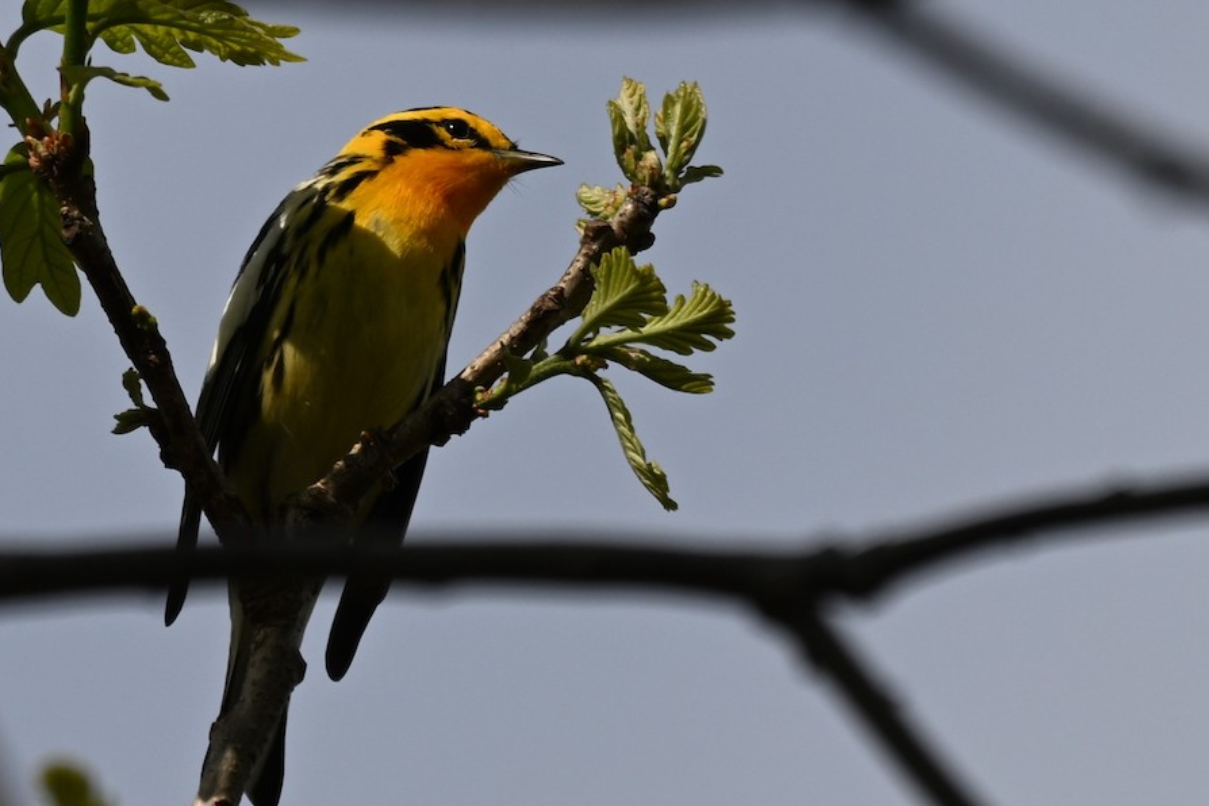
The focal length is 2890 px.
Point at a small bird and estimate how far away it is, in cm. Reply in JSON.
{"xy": [342, 342], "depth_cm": 43.5}
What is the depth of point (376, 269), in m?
0.442
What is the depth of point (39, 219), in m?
0.317
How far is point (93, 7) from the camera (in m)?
0.302
